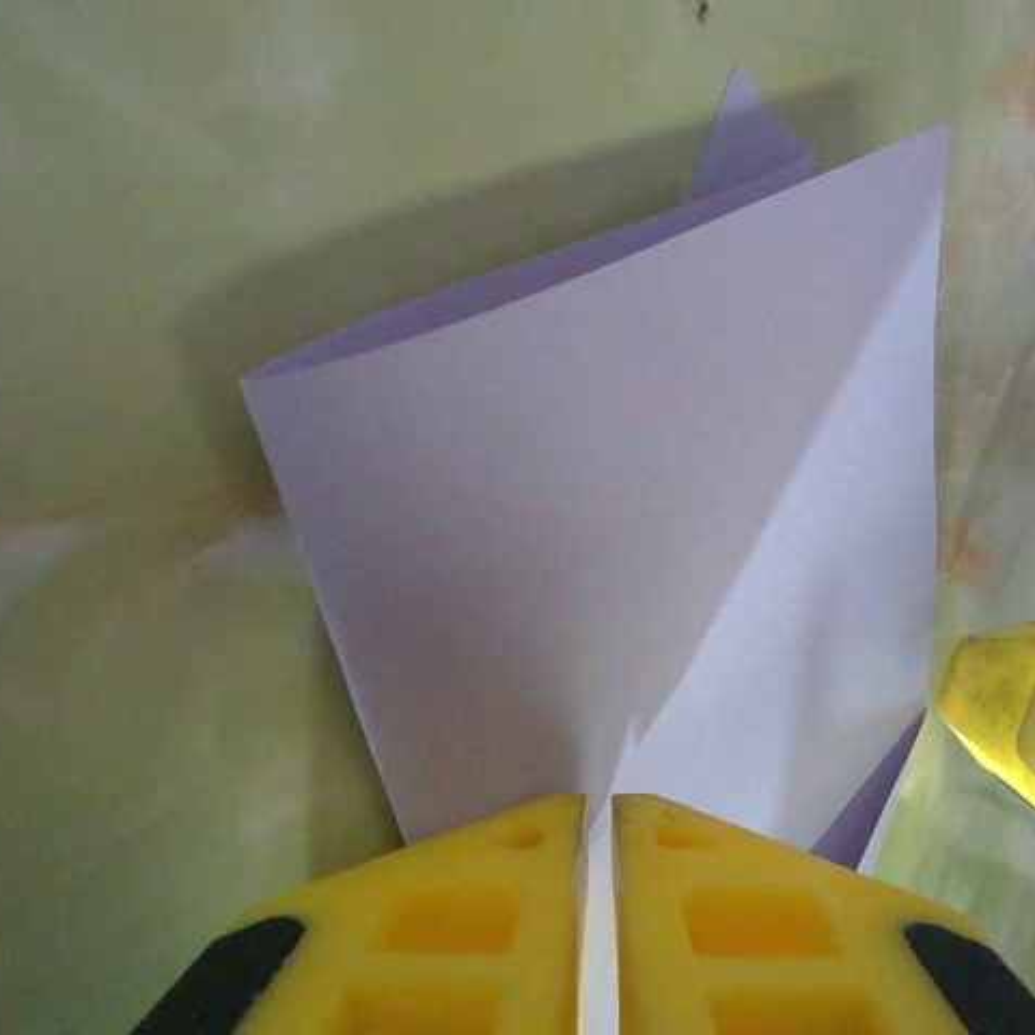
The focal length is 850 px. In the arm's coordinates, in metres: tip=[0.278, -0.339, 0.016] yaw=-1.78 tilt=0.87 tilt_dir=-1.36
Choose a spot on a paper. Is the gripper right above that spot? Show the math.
Paper: pixel (604, 486)
Spot straight below the gripper: (598, 781)
Error right in the picture ≈ -0.001 m
Error up in the picture ≈ 0.034 m
Picture right, in the arm's axes = (cos(yaw), sin(yaw)) = (cos(-1.78), sin(-1.78)) = (-0.208, -0.978)
Picture up, in the arm's axes = (-sin(yaw), cos(yaw)) = (0.978, -0.208)
Move = error right × picture right + error up × picture up = -0.001 × (-0.208, -0.978) + 0.034 × (0.978, -0.208) = (0.033, -0.006) m
Goal = tip + move = (0.278, -0.339) + (0.033, -0.006) = (0.311, -0.345) m
Distance to move = √(0.033² + (-0.006)²) = 0.034 m
Lined up (within 0.02 m)? 0.034 ≥ 0.02, so no
